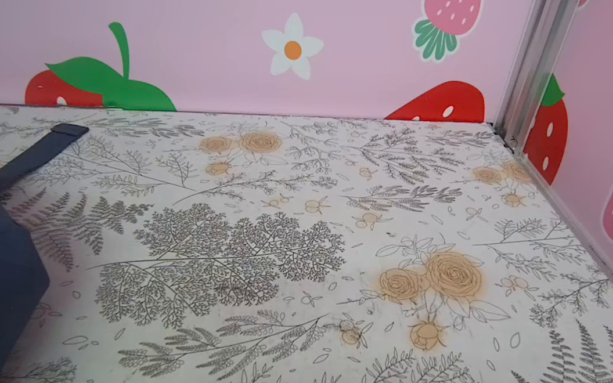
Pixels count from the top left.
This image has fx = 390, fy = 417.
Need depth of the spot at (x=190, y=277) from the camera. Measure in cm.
Roughly 25.7 centimeters

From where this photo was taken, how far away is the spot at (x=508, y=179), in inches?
Roughly 14.1 inches

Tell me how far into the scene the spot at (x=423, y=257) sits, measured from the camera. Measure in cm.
Roughly 27.2 centimeters

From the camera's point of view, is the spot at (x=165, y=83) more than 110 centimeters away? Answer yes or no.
No

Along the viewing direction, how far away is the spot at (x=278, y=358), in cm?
Roughly 21.1 centimeters

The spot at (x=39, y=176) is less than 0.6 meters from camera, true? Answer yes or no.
Yes

